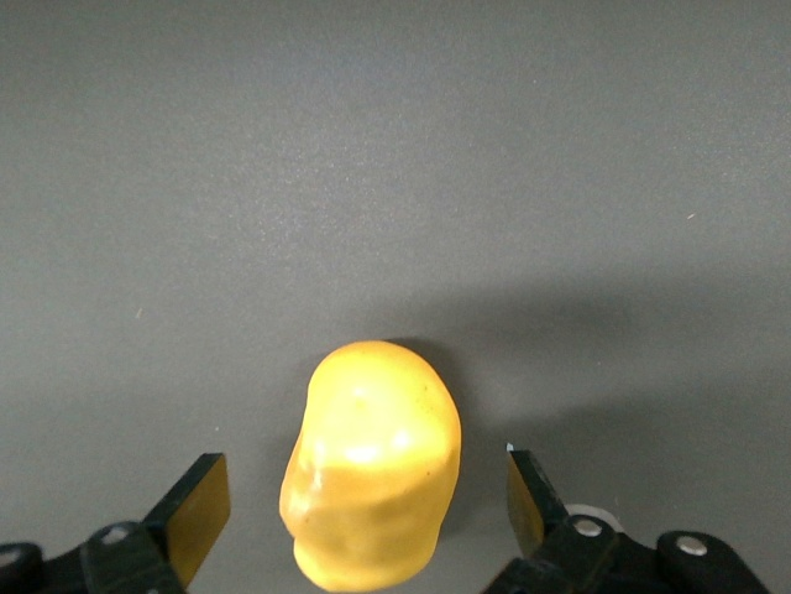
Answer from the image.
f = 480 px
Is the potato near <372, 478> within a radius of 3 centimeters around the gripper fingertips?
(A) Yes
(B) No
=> (A) Yes
